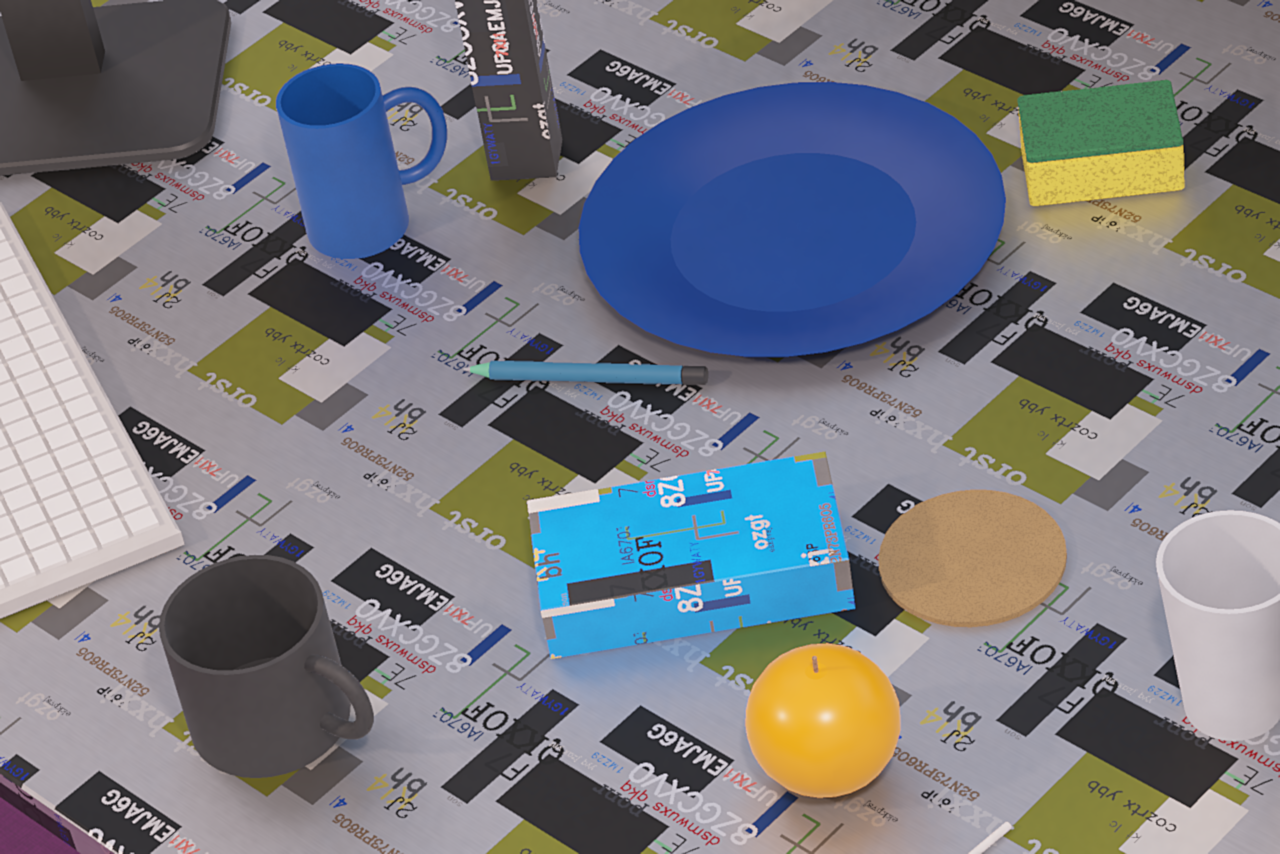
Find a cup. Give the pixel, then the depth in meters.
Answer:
[1225,620], 1.872 meters

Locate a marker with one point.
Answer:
(592, 372)

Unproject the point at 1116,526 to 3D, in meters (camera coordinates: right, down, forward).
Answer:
(0.266, 0.055, 2.075)

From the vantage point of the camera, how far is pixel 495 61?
230.8cm

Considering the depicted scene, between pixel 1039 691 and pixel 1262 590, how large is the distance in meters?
0.13

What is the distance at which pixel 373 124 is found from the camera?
2.28 metres

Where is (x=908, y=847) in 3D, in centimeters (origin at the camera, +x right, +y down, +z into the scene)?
(13.9, 21.7, 192.2)

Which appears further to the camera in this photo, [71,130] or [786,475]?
[71,130]

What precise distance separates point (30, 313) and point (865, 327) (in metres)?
0.52

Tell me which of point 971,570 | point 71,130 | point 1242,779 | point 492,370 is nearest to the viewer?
point 1242,779

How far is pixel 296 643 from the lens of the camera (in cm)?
206.6

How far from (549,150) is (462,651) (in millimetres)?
416

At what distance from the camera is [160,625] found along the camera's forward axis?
78.60 inches

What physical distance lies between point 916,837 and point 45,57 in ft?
2.97

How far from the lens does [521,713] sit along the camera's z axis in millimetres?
2028

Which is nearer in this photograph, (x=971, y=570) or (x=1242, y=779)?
(x=1242, y=779)

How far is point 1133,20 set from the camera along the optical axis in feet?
7.92

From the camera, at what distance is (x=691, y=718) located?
2.01 meters

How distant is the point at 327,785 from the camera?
200.7 centimetres
